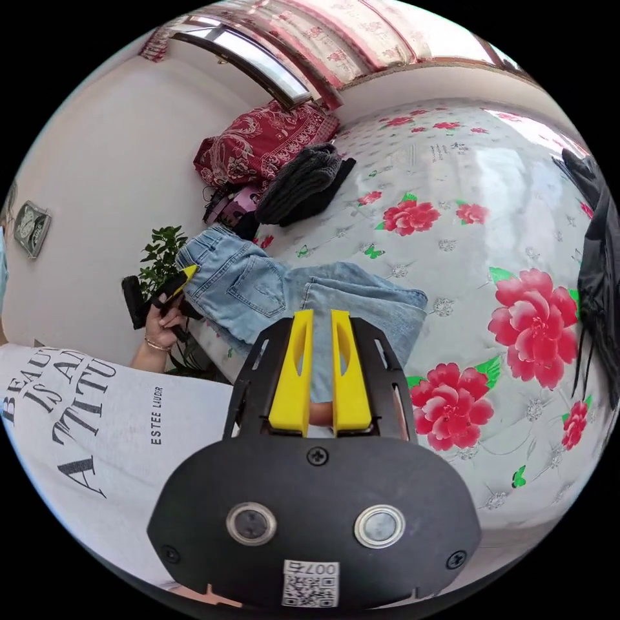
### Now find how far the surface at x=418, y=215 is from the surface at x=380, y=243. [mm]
Around 121 millimeters.

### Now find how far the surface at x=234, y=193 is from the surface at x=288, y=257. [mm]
Around 746 millimeters.

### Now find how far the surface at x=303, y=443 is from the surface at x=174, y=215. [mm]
Around 1439 millimeters.

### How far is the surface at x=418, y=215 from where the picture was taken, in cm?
34.7 centimeters or so.

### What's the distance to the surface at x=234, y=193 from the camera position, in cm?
It's 90.4 centimeters away.

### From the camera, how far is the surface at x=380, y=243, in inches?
Maybe 15.1 inches.

